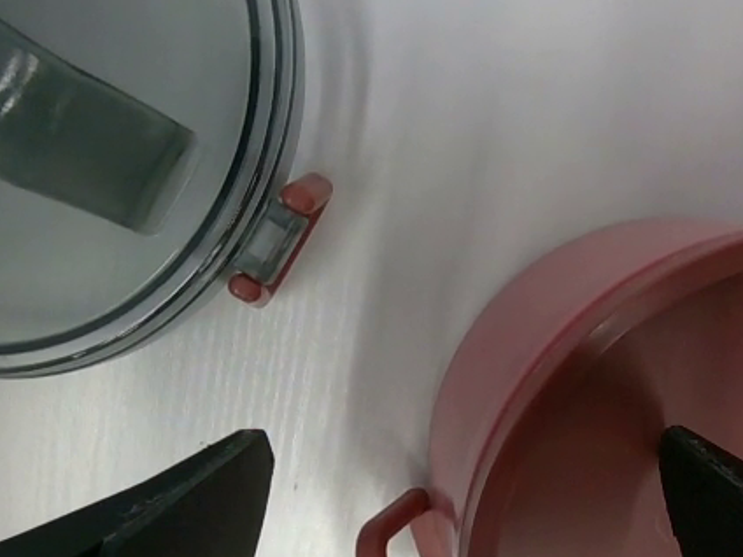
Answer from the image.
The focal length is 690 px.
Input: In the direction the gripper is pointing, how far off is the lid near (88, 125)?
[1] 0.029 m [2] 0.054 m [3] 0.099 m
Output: 1
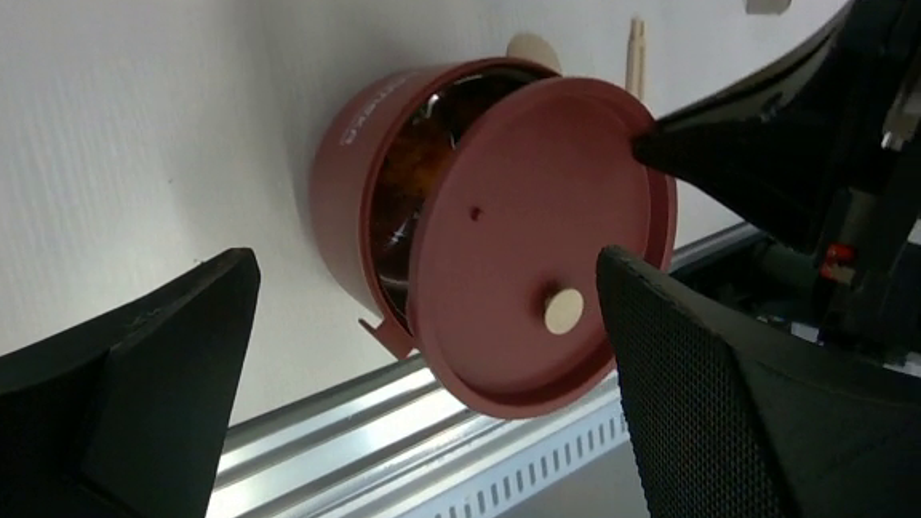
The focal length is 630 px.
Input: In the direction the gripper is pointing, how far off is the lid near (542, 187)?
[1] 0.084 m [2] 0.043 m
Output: 1
